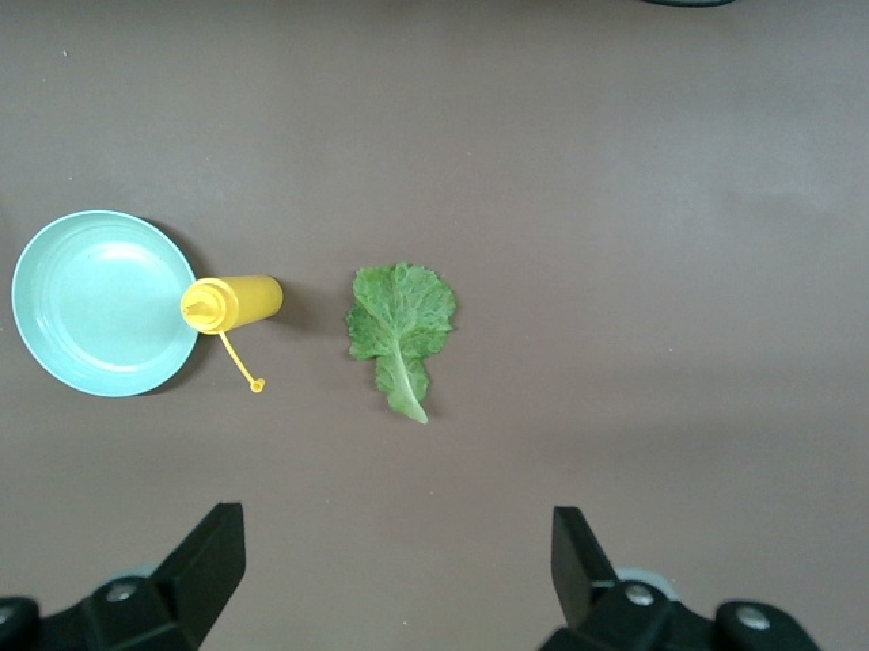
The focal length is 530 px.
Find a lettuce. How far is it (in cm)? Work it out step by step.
Location: (398, 322)
Edges: (380, 389), (413, 264)
Size in pixels = sqrt((413 - 380)**2 + (389 - 264)**2) = 129 px
Physical size ~ 14.0 cm
Depth = focal length * physical size / size in pixels = 530 * 14.0 / 129 = 57.5 cm
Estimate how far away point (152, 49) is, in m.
0.540
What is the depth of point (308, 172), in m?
0.557
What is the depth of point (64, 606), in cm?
62.7
